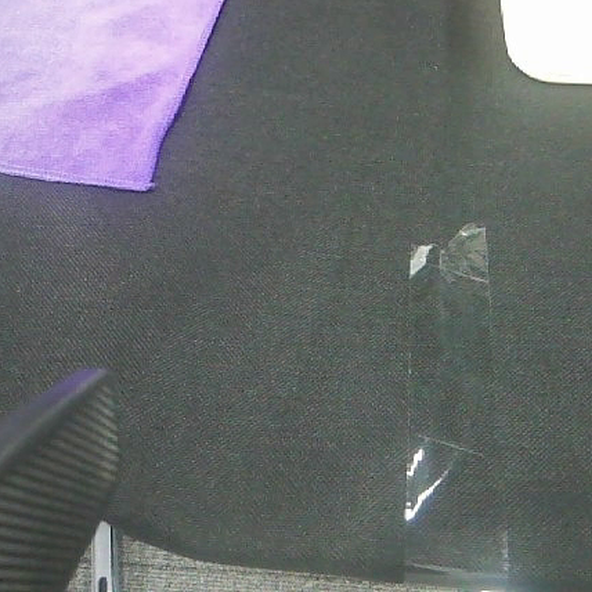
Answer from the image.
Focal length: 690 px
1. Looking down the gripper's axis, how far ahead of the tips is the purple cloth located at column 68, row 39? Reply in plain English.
Still 37.7 cm.
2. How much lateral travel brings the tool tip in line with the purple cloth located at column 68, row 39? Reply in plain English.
Roughly 19.2 cm to the left for the purple cloth located at column 68, row 39.
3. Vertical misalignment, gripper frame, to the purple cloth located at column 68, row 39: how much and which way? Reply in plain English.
Roughly 3.0 cm up.
